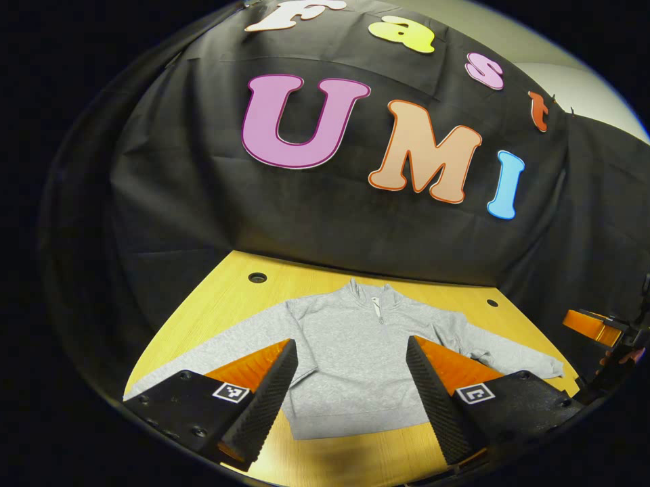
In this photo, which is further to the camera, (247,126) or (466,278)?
(466,278)

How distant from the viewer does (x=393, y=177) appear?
529 millimetres

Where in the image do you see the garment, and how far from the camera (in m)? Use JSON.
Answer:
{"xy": [355, 351], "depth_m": 0.367}

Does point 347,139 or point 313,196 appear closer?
point 347,139

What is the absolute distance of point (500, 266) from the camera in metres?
0.611

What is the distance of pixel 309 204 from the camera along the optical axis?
59.1 cm

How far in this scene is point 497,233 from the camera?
55.7 centimetres

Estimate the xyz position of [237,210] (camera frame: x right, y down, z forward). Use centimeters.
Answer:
(-26.7, -11.5, 61.7)

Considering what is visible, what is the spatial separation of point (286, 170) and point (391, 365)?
22.67 inches

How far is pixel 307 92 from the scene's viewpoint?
436mm

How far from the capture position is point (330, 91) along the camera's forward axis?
1.400 ft

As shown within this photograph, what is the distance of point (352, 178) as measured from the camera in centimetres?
54.3

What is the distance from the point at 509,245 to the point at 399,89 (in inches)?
27.18

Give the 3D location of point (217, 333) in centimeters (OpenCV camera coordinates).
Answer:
(-22.3, 19.9, 36.3)

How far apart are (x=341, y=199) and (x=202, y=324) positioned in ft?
1.605

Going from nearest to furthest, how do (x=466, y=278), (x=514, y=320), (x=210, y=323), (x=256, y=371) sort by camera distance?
(x=256, y=371), (x=210, y=323), (x=514, y=320), (x=466, y=278)

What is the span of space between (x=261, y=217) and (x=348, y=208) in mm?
259

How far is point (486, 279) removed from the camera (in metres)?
0.645
